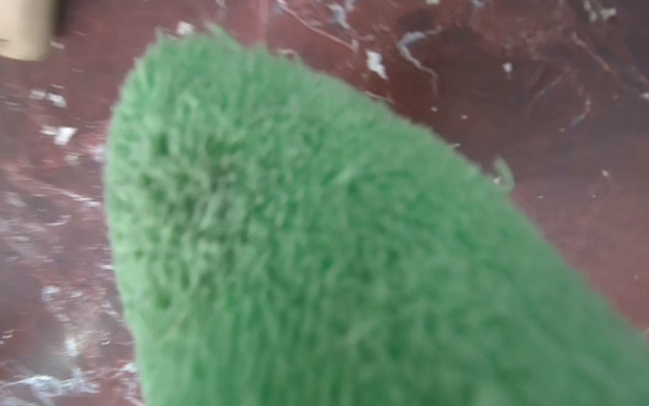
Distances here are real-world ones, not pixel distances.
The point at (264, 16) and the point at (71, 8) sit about 7.5 centimeters from each other.
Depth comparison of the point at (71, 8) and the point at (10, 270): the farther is the point at (10, 270).
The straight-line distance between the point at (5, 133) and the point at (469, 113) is 19.9 centimeters.
